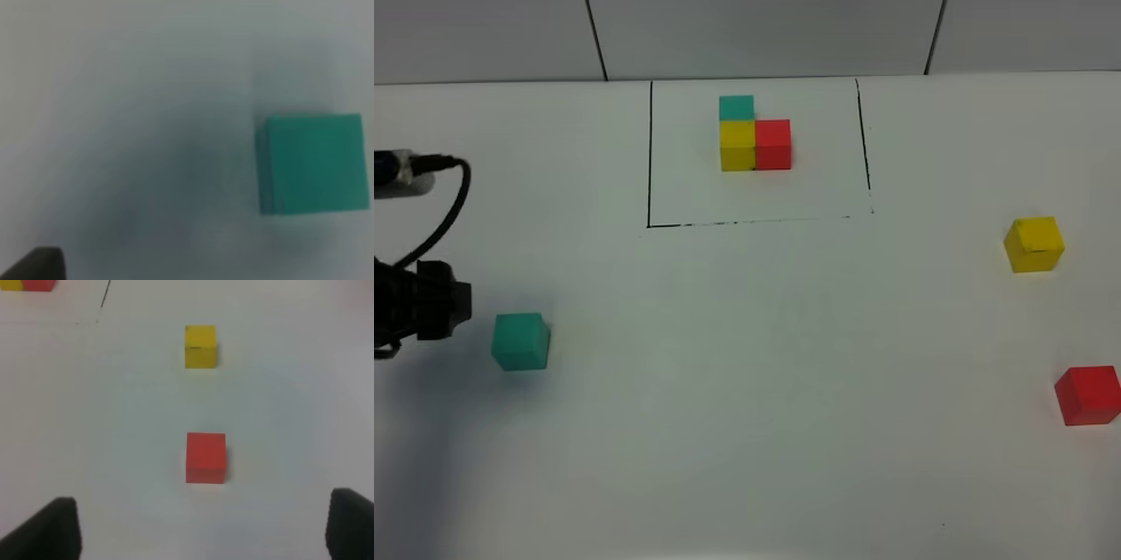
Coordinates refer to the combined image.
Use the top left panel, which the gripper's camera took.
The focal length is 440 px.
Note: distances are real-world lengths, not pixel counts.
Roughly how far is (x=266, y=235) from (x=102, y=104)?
105mm

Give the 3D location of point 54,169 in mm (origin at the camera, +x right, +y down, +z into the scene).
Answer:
(-64, 14, 220)

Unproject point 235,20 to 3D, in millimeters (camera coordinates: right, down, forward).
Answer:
(25, -63, 227)

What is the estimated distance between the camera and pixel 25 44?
8.84 inches

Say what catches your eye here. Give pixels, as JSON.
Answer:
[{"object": "teal block", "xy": [314, 163]}]

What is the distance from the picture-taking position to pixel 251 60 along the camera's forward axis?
0.226 meters

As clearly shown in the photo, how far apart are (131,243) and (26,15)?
12.5 centimetres

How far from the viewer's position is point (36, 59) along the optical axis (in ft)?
0.735

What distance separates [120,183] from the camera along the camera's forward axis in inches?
8.73

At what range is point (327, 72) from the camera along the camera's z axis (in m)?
0.226

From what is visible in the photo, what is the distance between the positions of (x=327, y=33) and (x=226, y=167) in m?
0.090

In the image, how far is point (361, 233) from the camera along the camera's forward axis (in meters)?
0.221

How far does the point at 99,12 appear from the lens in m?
0.226

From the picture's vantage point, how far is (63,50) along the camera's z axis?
0.225m

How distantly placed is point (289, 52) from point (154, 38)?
0.234ft
